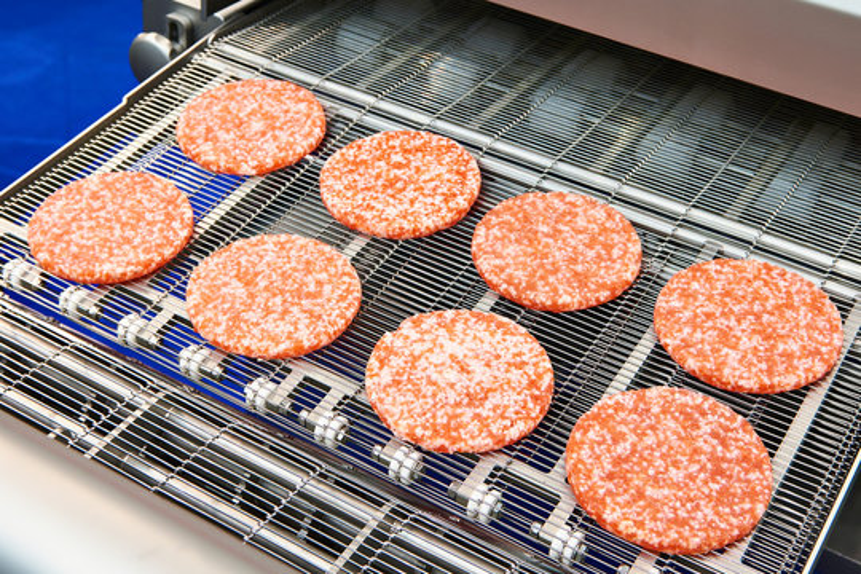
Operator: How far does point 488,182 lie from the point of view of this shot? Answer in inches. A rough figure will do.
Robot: Somewhere near 37 in.
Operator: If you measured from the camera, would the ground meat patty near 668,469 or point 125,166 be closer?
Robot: The ground meat patty near 668,469 is closer to the camera.
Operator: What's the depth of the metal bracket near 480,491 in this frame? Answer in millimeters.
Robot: 730 mm, roughly.
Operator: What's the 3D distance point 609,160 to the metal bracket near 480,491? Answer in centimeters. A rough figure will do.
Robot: I get 30 cm.
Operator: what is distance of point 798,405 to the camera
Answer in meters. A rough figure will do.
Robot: The camera is 0.79 m from point 798,405.
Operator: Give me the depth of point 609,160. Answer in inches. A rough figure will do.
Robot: Close to 37 in.
